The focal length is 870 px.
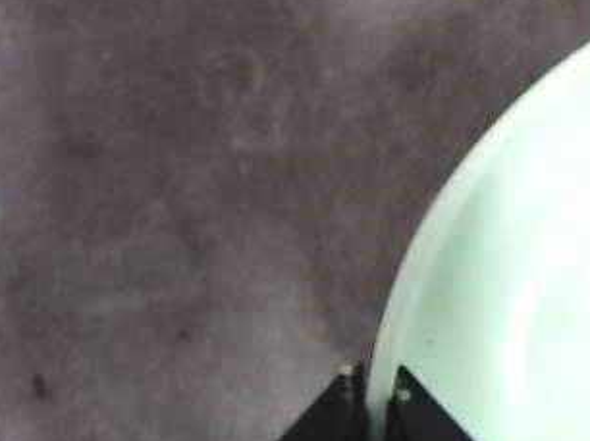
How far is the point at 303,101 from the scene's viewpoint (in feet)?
0.615

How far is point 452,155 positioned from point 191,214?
0.188 ft

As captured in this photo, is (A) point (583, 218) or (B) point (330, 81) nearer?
(A) point (583, 218)

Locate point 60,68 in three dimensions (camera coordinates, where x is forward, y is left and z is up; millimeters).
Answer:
(184, 47, 31)

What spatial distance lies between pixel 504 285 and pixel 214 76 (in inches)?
2.95

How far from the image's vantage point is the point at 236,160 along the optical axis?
0.185 metres

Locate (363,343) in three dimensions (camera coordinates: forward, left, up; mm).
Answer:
(183, -14, -26)

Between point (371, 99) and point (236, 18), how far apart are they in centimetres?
3.3

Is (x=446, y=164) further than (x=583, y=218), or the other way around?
(x=446, y=164)

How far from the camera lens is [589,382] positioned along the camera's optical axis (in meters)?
0.165

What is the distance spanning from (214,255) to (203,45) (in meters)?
0.044

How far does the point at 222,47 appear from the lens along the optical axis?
0.187 meters

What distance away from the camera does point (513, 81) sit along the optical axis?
7.55 inches

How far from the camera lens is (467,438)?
0.104 metres

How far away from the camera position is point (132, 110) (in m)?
0.184

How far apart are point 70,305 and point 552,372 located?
9.6cm

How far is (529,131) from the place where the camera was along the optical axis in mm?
147

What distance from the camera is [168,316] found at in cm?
18.1

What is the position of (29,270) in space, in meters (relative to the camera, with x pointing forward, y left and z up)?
(0.179, 0.052, -0.010)

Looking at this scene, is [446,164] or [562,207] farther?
[446,164]

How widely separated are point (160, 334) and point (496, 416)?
69mm
